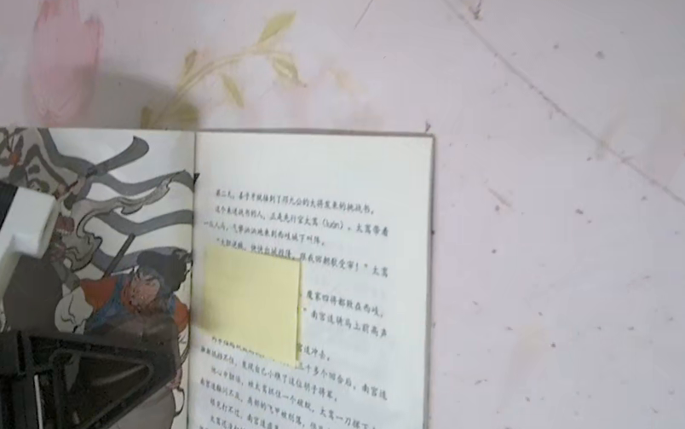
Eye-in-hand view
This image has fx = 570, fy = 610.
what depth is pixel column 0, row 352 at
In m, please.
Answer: The distance from the camera to pixel column 0, row 352 is 0.272 m.
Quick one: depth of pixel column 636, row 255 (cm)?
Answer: The camera is separated from pixel column 636, row 255 by 22.3 cm.
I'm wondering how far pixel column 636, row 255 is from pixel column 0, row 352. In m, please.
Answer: As the crow flies, pixel column 0, row 352 to pixel column 636, row 255 is 0.282 m.
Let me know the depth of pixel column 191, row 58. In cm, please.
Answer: In this image, the depth of pixel column 191, row 58 is roughly 35.2 cm.
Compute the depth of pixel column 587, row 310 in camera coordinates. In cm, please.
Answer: In this image, the depth of pixel column 587, row 310 is roughly 23.4 cm.
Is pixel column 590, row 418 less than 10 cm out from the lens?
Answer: no
